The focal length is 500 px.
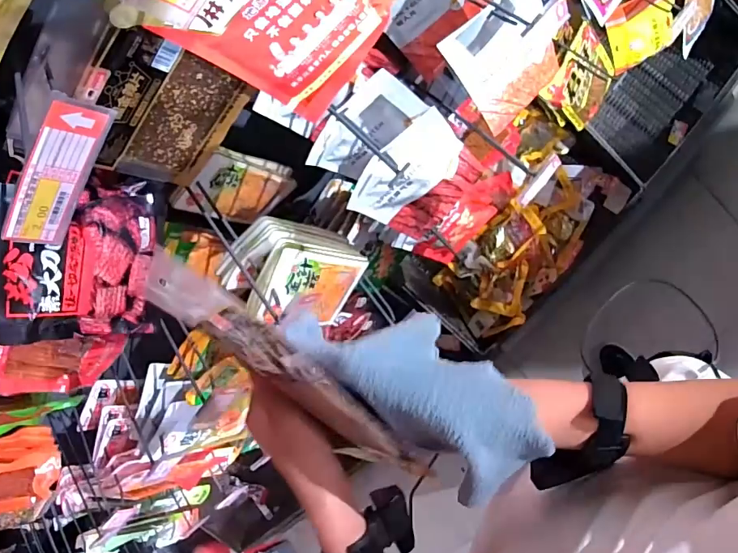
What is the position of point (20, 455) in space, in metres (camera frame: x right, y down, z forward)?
(-0.582, 0.295, 0.649)

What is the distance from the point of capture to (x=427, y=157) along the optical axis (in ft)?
2.056

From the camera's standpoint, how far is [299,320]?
39.1cm

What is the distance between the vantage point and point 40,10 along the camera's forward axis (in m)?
0.396

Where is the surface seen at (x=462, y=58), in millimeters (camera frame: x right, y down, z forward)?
(114, -255, 539)

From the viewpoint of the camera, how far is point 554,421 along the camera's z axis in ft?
0.970

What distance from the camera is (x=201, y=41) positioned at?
1.259 ft

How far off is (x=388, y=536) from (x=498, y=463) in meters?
0.178

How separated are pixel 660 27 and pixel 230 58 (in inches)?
33.27

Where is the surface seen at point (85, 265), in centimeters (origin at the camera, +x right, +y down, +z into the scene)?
(-29.1, -1.6, 45.6)

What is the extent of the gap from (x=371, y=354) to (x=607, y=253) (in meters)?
1.111

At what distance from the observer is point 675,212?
115.1 cm

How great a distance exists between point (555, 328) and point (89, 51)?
3.948 feet

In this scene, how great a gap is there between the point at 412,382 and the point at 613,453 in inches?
6.26

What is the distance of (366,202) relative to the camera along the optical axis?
0.617 metres

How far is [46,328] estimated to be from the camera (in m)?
0.441

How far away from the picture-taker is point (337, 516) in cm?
39.6
